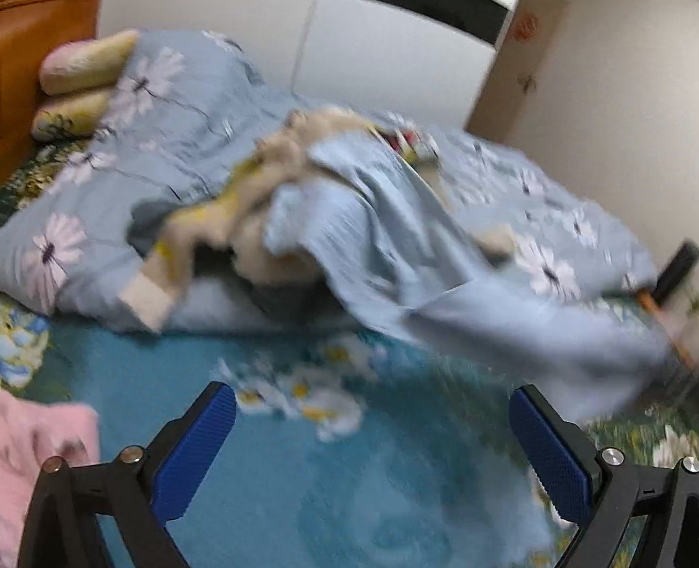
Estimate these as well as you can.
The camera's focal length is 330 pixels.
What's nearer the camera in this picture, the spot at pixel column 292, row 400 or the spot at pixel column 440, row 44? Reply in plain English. That's the spot at pixel column 292, row 400.
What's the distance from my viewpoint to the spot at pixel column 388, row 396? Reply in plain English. The camera is 41.9cm from the spot at pixel column 388, row 396.
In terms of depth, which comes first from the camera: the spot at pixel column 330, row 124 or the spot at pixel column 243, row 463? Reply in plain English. the spot at pixel column 243, row 463
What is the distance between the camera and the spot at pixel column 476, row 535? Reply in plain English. Approximately 28.2cm.
